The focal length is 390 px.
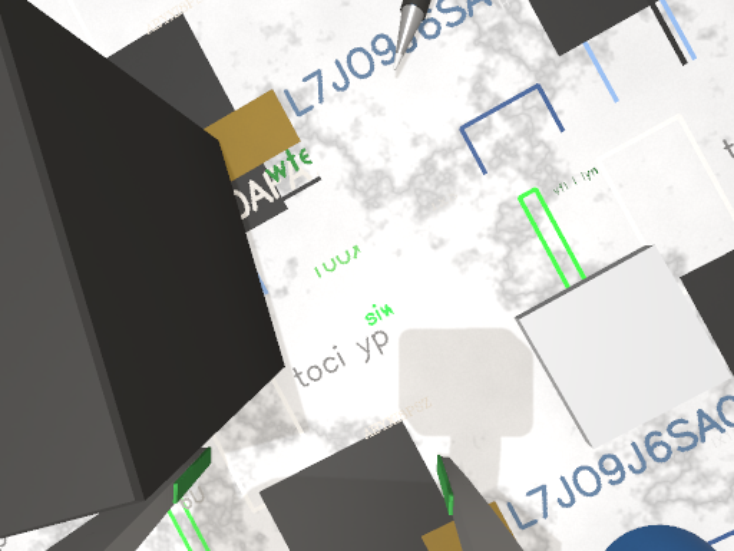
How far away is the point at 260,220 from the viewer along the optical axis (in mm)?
137

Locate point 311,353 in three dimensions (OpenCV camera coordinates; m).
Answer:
(-0.019, 0.028, 0.137)

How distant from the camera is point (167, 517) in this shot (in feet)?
0.465

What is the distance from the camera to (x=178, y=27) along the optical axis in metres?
0.137

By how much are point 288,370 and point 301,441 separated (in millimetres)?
25

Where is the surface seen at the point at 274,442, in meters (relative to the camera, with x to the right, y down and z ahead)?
(-0.033, 0.060, 0.139)

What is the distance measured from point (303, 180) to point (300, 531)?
0.125 meters

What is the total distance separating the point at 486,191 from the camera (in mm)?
132

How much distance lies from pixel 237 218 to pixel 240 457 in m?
0.085

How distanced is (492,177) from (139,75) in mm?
129

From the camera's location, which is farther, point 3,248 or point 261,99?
point 261,99

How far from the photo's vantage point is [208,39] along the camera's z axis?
0.136 m

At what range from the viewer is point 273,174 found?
0.136 metres

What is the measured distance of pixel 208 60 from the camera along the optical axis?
0.448ft

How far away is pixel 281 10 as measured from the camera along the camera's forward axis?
13.5cm

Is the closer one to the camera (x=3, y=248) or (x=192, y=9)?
(x=3, y=248)

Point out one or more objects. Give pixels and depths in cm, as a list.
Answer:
- tile [622, 346]: 12.5 cm
- box [112, 283]: 6.5 cm
